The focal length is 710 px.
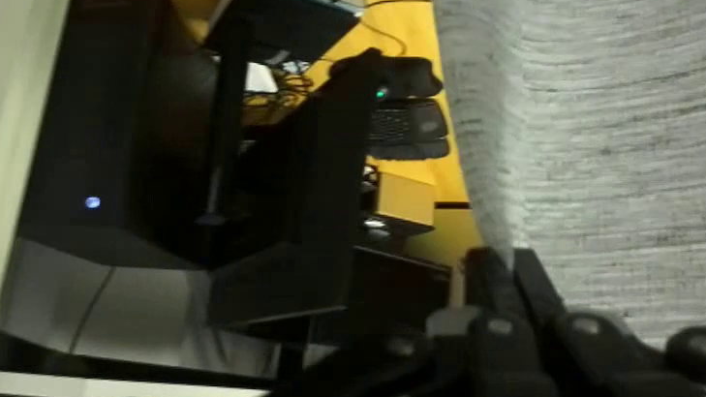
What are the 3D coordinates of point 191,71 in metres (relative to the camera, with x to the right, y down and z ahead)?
(-0.346, -0.273, 1.530)

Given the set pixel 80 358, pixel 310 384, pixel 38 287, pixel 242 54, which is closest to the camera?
pixel 310 384

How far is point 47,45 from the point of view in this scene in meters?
1.208

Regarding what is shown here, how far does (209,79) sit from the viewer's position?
160.8 cm

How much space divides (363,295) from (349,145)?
134.3cm

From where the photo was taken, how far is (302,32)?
1336mm

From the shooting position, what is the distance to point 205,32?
1.550 m

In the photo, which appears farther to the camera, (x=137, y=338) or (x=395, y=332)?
(x=137, y=338)

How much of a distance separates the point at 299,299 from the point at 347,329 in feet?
4.110

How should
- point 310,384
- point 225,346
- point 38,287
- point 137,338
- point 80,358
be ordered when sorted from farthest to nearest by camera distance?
point 225,346 > point 137,338 > point 38,287 > point 80,358 > point 310,384

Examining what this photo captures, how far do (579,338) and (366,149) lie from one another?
908 mm

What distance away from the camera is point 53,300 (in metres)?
1.733

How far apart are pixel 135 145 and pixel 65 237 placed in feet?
0.792

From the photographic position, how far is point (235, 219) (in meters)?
1.269

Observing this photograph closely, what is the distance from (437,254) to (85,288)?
4.002 feet

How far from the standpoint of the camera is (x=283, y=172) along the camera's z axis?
1160 mm

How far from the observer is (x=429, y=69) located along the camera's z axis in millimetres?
1556

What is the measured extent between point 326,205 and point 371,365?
35.87 inches

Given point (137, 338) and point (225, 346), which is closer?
point (137, 338)

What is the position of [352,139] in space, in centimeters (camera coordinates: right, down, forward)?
(-0.1, -8.6, 104.1)

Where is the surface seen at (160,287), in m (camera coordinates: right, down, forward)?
(-0.559, 0.257, 2.071)

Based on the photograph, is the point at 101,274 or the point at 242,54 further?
the point at 101,274

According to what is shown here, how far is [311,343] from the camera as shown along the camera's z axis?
2.339 metres
